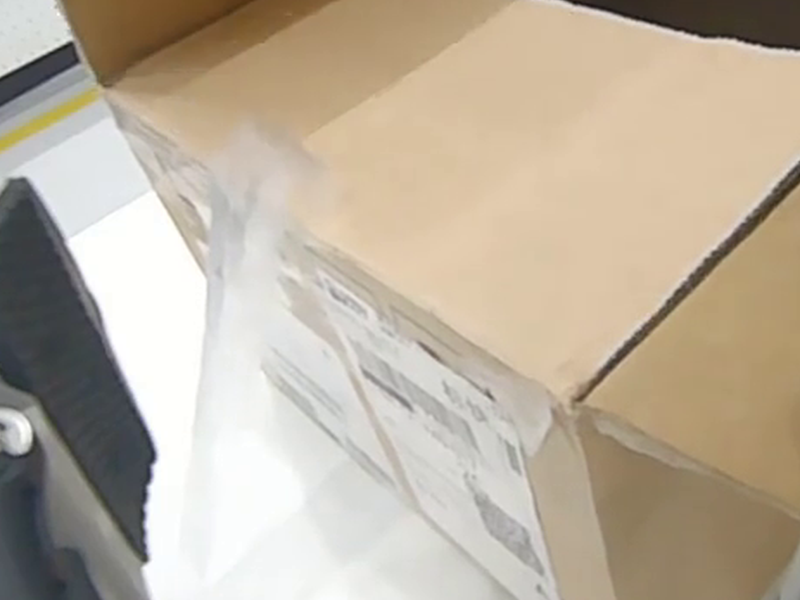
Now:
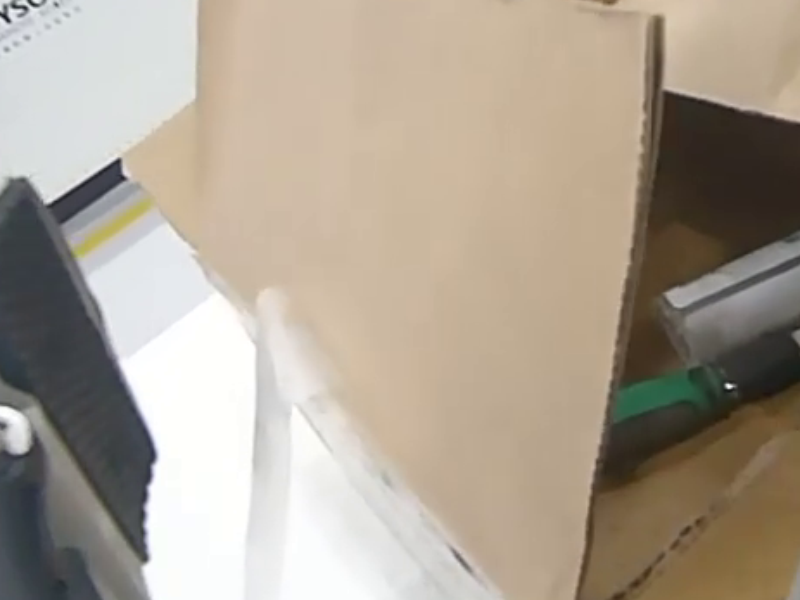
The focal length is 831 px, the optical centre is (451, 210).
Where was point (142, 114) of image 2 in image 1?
out of view
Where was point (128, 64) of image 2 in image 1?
out of view
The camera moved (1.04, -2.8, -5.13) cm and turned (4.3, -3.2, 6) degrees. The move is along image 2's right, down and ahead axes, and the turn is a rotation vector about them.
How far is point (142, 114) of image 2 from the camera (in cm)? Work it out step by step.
In image 1: out of view, so can't triangulate
Depth by eye: about 247.9 cm
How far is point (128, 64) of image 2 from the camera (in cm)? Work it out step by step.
In image 1: out of view, so can't triangulate
Depth by eye: about 242.3 cm
